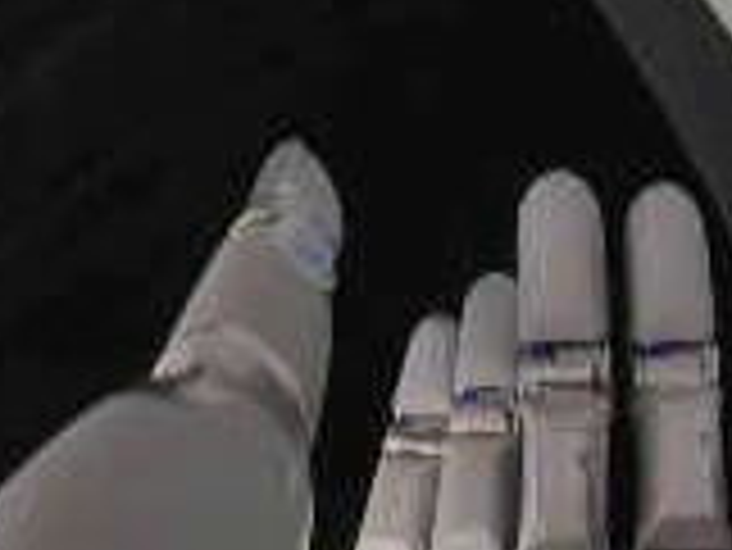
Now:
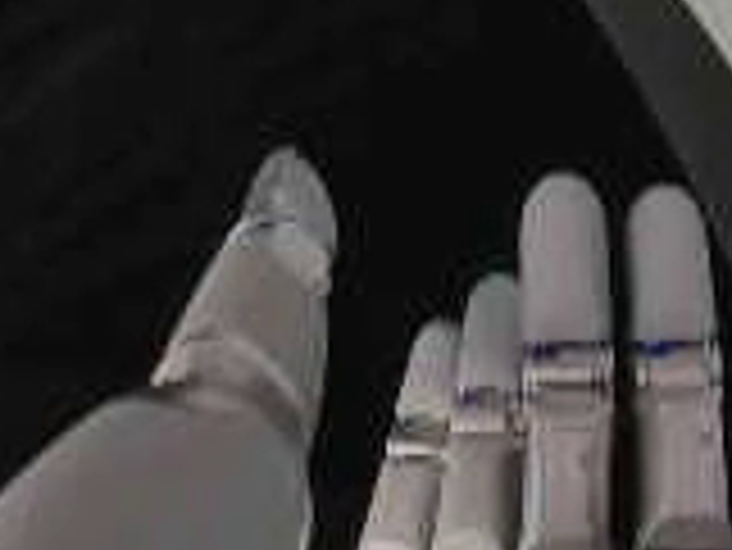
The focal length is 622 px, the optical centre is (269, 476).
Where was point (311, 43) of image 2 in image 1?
[292, 22]
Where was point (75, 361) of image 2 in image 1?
[66, 351]
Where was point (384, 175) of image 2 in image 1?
[368, 147]
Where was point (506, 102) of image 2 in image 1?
[488, 68]
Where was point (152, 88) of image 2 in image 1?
[135, 77]
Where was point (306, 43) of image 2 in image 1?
[287, 22]
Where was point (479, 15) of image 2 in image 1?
out of view
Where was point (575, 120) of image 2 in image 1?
[557, 82]
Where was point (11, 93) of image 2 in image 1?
out of view
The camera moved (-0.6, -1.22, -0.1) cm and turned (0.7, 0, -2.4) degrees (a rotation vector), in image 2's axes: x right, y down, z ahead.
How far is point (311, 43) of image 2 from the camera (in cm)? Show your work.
In image 1: (292, 22)
Lens distortion: too large to triangulate
Depth by eye ~ 77.1 cm
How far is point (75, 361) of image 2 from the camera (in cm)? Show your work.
In image 1: (66, 351)
Lens distortion: too large to triangulate
Depth by eye ~ 81.1 cm
